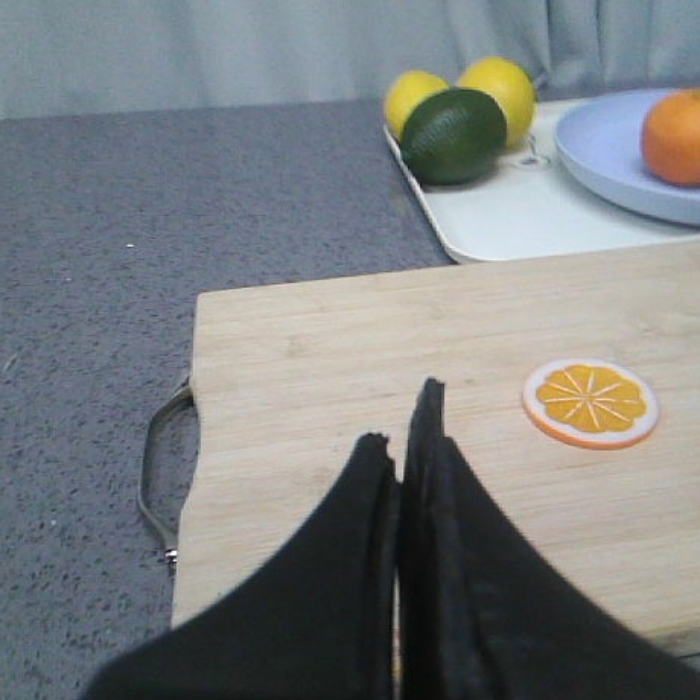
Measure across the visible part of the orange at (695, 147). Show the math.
Physical span ≈ 6.6 cm
Endpoints: (695, 89), (695, 184)
Span in the image = 184 - 89 = 95 px
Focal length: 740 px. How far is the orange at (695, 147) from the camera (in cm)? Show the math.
Distance = focal length · physical span / span in the image = 740 · 6.6 / 95 = 51.4 cm
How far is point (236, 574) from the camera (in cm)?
24.9
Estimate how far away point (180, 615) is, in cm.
23.6
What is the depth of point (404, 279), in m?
0.412
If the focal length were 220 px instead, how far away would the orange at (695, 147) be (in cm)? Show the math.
Distance = focal length · physical span / span in the image = 220 · 6.6 / 95 = 15.3 cm
